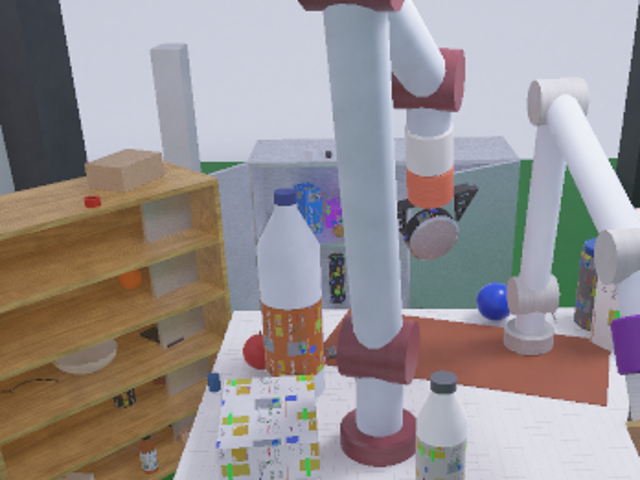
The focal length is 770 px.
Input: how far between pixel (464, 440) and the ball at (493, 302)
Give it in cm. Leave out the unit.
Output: 50.2
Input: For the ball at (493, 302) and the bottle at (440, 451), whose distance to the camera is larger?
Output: ball
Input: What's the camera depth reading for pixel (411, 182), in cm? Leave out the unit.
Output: 114.5
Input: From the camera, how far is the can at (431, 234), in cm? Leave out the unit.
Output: 120.4
